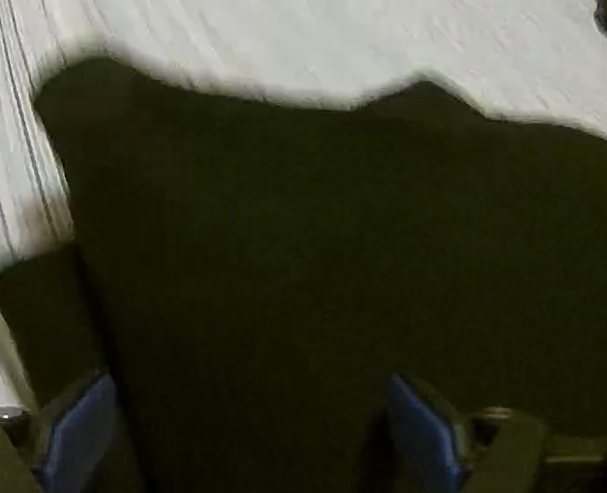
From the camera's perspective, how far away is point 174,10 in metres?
0.42

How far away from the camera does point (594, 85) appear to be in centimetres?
55.8

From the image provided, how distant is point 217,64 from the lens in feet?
1.26

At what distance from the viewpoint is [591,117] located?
0.50m

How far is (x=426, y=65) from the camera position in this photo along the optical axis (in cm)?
46.7

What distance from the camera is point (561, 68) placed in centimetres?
55.4

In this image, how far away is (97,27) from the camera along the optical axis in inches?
14.86
